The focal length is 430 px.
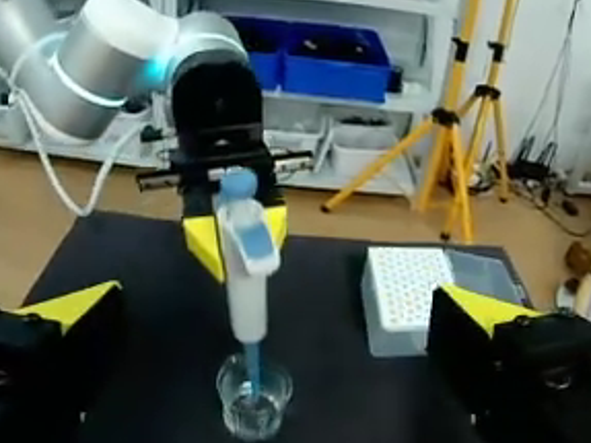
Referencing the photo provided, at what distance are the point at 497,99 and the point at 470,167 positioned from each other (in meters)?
0.33

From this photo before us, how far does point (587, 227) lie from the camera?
2.01 metres

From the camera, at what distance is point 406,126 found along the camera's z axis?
219.6cm

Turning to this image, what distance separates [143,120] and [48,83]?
150.7 centimetres

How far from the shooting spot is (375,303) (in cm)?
49.0

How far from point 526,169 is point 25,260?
8.599 ft

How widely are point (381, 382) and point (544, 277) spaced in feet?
5.32

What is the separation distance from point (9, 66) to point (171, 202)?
1.52 m

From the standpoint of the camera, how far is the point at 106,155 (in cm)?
194.4

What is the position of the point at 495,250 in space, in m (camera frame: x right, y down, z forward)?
(0.328, 0.059, 0.668)

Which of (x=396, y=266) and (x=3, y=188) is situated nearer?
(x=396, y=266)

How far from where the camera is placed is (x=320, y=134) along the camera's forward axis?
5.966ft

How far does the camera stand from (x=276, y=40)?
6.306 feet

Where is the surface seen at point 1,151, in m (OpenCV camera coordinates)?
(-1.651, -0.318, 2.017)

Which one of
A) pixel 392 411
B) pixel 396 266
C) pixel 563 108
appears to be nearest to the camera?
pixel 392 411

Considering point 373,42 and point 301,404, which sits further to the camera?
point 373,42

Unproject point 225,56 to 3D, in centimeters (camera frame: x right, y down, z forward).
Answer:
(-4.9, -11.5, 28.7)

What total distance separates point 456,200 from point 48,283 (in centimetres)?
173.3

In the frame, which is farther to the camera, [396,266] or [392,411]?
[396,266]

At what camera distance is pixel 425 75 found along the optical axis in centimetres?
195.7

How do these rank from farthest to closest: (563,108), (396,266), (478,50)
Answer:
1. (563,108)
2. (478,50)
3. (396,266)

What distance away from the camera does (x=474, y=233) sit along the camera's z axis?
1948 mm

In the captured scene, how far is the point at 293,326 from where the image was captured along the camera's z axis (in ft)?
1.73
